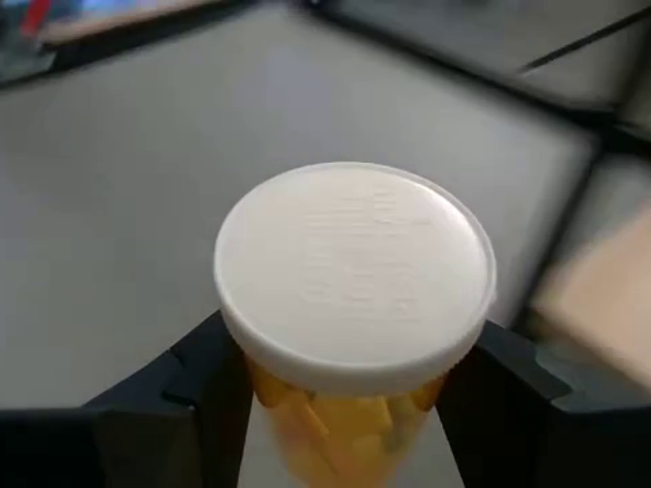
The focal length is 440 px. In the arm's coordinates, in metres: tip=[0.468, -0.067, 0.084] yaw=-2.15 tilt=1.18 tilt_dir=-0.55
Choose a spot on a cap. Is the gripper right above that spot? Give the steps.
Cap: at (353, 278)
Where the gripper would land: (350, 317)
Gap right in the picture ≈ 0.001 m
Gap up in the picture ≈ -0.017 m (measured parallel to the ground, though from here the point appears above the landing spot)
Picture right, in the arm's axes = (cos(yaw), sin(yaw)) = (cos(-2.15), sin(-2.15)) = (-0.547, -0.837)
Picture up, in the arm's axes = (-sin(yaw), cos(yaw)) = (0.837, -0.547)
Move = gap right * picture right + gap up * picture up = 0.001 * (-0.547, -0.837) + (-0.017) * (0.837, -0.547) = (-0.015, 0.008) m
New position = tip + move = (0.468, -0.067) + (-0.015, 0.008) = (0.453, -0.059) m
Length of the move = sqrt((-0.015)^2 + 0.008^2) = 0.017 m
Lined up (within 0.02 m)? 0.017 < 0.02, so yes
